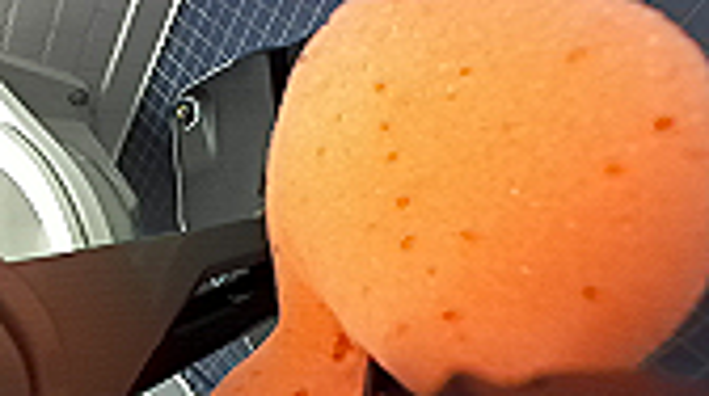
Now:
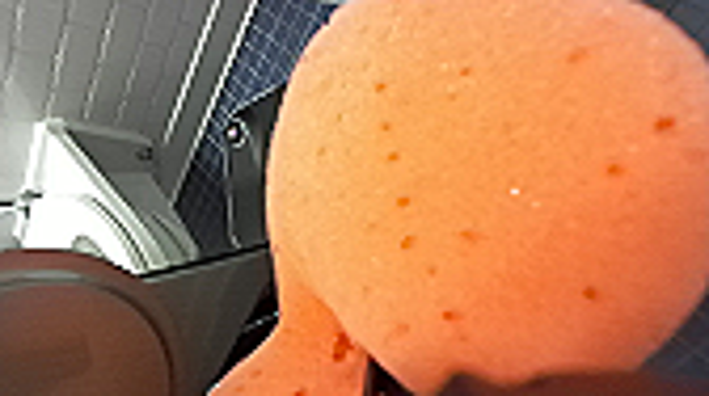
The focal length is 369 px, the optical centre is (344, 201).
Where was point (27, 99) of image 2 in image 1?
out of view
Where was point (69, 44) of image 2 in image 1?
out of view
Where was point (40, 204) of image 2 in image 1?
out of view
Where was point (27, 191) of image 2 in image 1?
out of view
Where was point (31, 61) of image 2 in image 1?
out of view
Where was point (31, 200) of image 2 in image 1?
out of view
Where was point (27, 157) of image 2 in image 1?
out of view
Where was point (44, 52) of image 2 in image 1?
out of view
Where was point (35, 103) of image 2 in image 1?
out of view
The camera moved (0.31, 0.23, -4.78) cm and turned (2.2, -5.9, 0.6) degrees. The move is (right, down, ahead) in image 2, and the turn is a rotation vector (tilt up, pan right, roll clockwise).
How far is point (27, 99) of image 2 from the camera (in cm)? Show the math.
In image 1: out of view, so can't triangulate
Estimated depth ~ 84.5 cm
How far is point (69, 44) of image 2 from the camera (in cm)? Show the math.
In image 1: out of view, so can't triangulate
Estimated depth ~ 82.8 cm
